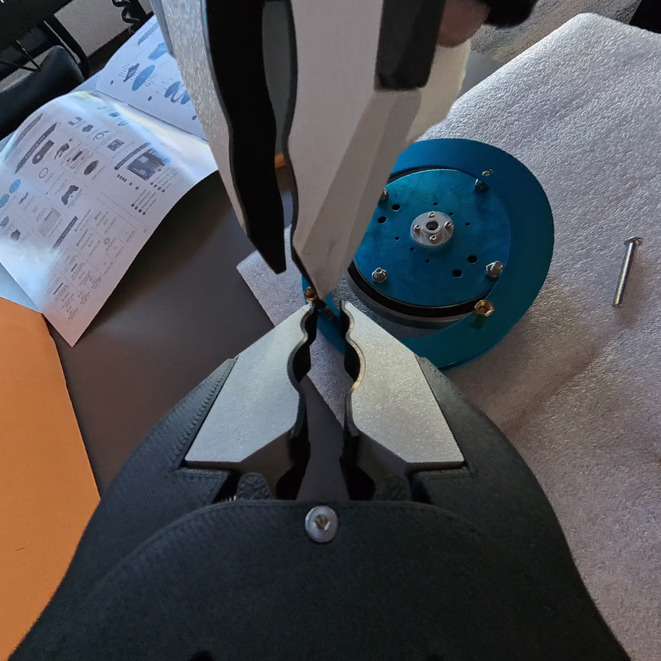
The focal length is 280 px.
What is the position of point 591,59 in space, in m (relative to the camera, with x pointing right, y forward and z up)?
(0.170, 0.181, 0.177)

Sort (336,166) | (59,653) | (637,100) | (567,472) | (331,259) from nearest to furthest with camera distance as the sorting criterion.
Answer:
(59,653) < (336,166) < (331,259) < (567,472) < (637,100)

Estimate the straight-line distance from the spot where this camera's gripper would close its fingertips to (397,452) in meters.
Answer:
0.098

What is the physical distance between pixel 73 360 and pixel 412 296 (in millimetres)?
243

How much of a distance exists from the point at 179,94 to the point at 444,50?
0.336 m

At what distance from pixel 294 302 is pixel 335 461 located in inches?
3.66

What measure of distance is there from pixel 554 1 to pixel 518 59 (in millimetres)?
1813

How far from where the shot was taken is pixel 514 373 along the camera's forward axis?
5.10 inches

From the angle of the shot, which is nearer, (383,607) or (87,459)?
(383,607)

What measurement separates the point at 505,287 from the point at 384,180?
0.081m

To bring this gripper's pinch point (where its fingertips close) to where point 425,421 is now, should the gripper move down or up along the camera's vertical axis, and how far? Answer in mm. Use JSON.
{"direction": "down", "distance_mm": 38}

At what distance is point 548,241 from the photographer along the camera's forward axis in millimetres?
118

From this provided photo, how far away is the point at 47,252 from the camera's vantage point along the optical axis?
0.243 metres

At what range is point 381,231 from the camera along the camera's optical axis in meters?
0.145

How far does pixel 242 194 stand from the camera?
88 millimetres

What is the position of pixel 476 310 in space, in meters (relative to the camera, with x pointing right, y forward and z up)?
(0.061, 0.115, 0.008)

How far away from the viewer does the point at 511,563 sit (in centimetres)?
4.5

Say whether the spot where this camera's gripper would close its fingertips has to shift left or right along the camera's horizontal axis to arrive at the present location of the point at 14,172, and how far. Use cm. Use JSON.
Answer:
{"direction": "left", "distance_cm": 33.1}

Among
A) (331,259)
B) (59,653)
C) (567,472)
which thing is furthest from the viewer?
(567,472)

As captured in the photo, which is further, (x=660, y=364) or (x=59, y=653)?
(x=660, y=364)

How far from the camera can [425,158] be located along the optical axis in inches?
5.75

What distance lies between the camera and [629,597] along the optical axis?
0.097 meters

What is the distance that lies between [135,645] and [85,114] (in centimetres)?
44.1

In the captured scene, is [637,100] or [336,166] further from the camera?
[637,100]

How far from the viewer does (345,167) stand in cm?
6.0

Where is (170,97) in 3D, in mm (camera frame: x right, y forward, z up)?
(-167, 290, 244)

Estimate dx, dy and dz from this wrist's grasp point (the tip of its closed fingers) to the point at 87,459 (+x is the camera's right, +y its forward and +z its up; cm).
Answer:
(-14.8, 1.8, -9.3)
